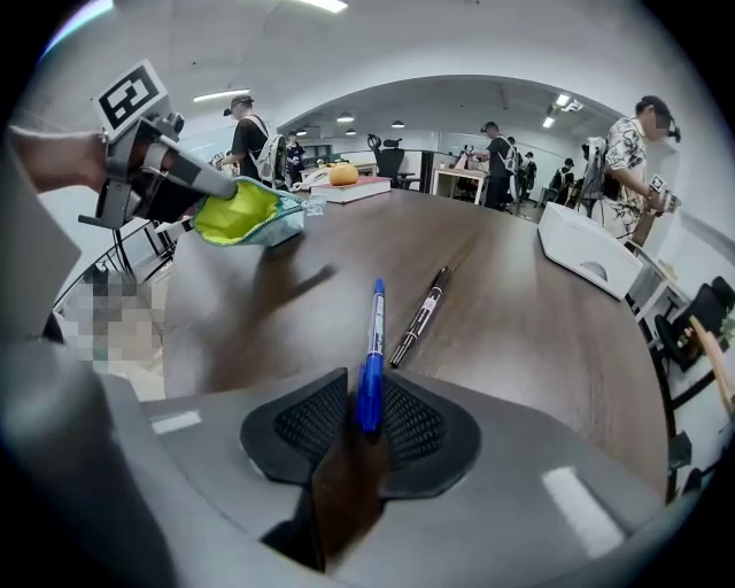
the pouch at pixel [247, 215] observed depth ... 0.180 m.
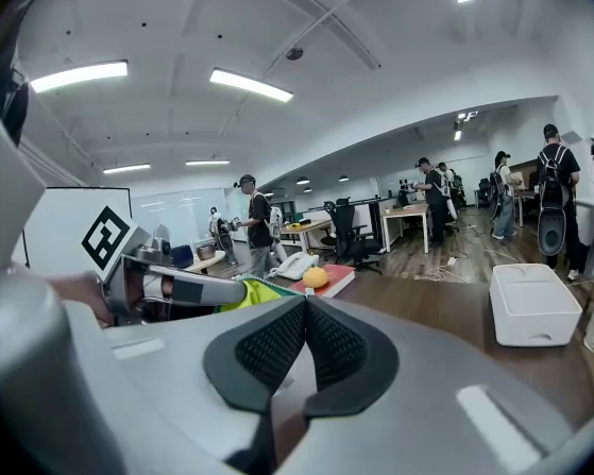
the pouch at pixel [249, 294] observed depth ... 0.186 m.
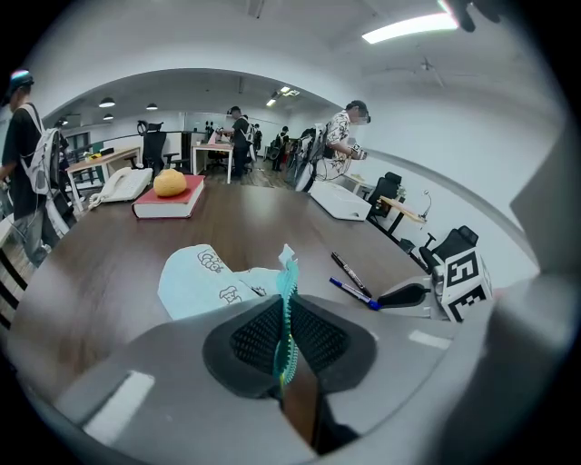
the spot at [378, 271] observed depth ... 0.330 m.
